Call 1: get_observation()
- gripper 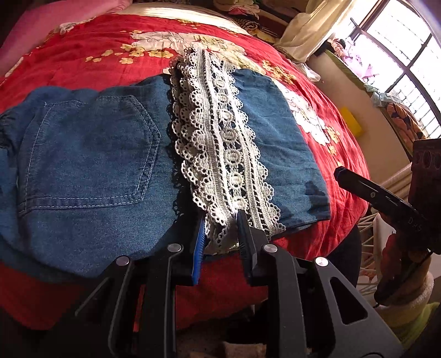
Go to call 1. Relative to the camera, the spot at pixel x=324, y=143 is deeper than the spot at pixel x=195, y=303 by sixteen centimetres.
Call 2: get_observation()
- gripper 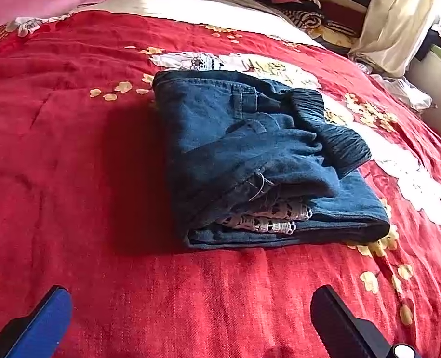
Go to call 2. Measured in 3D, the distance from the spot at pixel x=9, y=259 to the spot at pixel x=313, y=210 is twenty centimetres.
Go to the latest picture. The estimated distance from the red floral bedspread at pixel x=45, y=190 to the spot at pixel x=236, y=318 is fifteen centimetres.
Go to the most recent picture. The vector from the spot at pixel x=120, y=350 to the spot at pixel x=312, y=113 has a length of twenty-two centimetres.
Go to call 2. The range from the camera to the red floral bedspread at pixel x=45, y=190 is eighteen centimetres.
